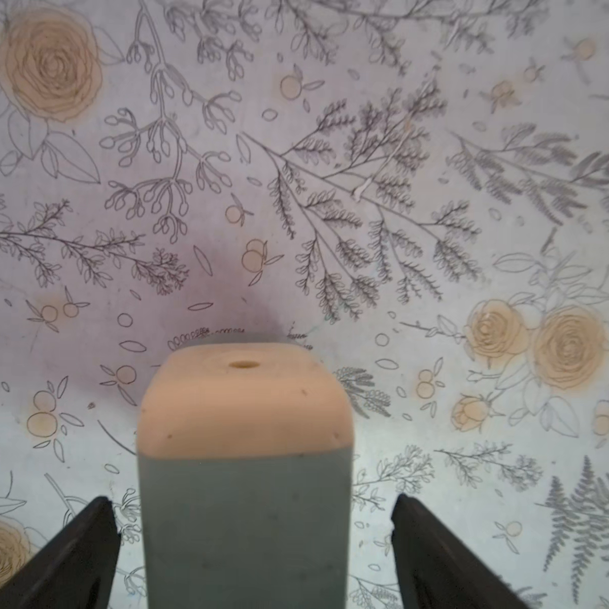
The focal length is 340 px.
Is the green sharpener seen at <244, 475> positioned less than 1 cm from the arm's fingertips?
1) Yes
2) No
2

